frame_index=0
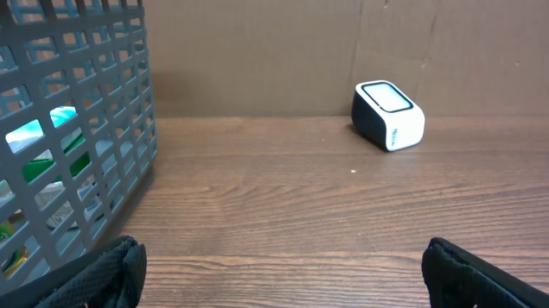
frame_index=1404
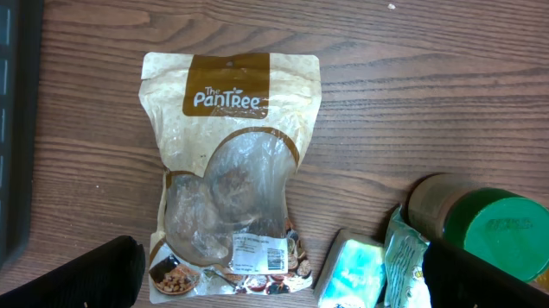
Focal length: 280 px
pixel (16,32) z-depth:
215 millimetres
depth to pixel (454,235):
199 millimetres
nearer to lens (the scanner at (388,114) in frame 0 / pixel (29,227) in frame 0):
pixel (29,227) in frame 0
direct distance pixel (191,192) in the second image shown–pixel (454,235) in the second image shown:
202 millimetres
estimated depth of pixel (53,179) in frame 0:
197 millimetres
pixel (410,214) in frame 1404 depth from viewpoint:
262 millimetres
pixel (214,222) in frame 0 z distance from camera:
344 millimetres
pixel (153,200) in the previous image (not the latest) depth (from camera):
380 millimetres
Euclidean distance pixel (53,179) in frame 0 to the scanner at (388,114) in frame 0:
449 millimetres
